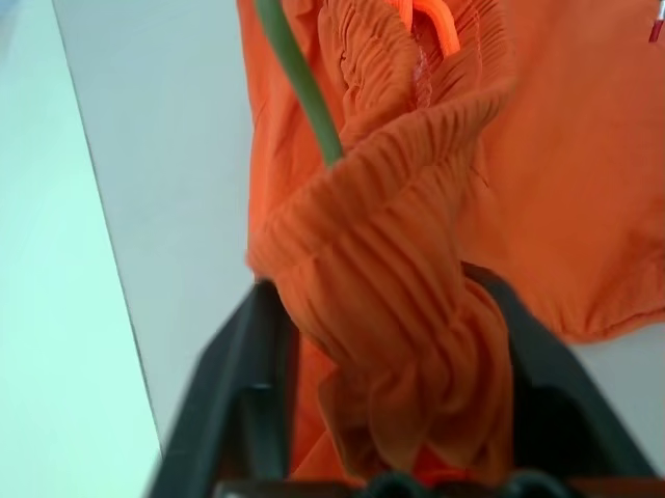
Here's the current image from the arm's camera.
Out of point x=370, y=22 and point x=361, y=276, which one is the farther away? Return JSON.
Answer:
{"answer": "point x=370, y=22"}
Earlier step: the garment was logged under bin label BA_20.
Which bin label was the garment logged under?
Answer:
BA_20
Does point x=353, y=372 lie beyond 20 cm of the camera? Return JSON.
Answer:
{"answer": false}
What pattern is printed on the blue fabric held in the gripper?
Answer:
The fabric is plain orange, not blue.
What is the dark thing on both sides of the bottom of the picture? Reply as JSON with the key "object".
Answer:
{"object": "gripper jaws"}
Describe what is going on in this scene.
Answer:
A gripper with dark jaws is holding up a bunched, gathered part of an orange piece of fabric. More of the fabric lies spread on a pale surface, and a green cord-like strip and a bright orange loop show near the top.
What's the camera depth reading for the point located at x=395, y=301? Give it in centimeters. Return JSON.
Answer:
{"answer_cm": 6.2}
